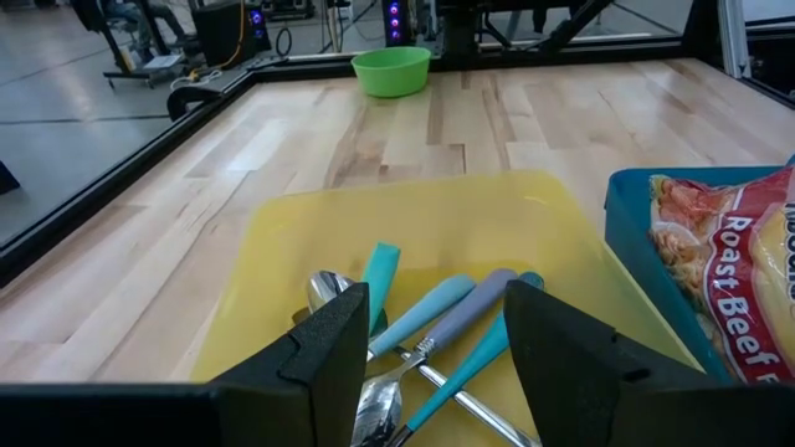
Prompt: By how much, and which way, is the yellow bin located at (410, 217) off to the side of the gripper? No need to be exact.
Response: left 5 mm

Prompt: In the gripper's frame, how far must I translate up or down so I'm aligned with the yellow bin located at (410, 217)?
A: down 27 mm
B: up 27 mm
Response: A: down 27 mm

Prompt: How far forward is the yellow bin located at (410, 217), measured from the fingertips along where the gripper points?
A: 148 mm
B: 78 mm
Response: A: 148 mm

